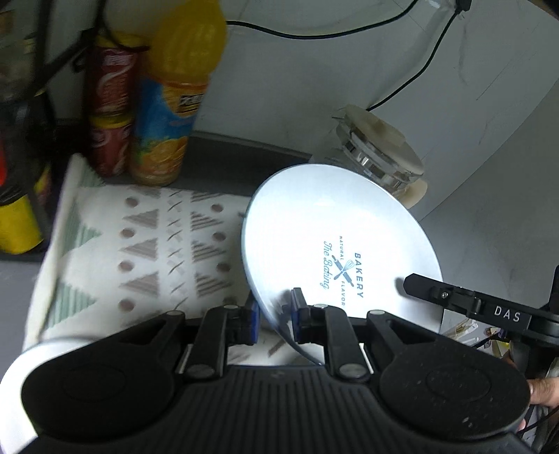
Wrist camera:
Operator: Give a pixel on a blue label, and its distance along the optical axis in centimeters. (Use "N/A" if it's out of view.)
Robot: (x=175, y=94), 23.5 cm
Operator: Range to the spot at (x=144, y=205)?
Robot: Estimated at 31.6 cm.
Operator: closer one? the spot at (x=274, y=244) / the spot at (x=417, y=101)
Robot: The spot at (x=274, y=244), I think.
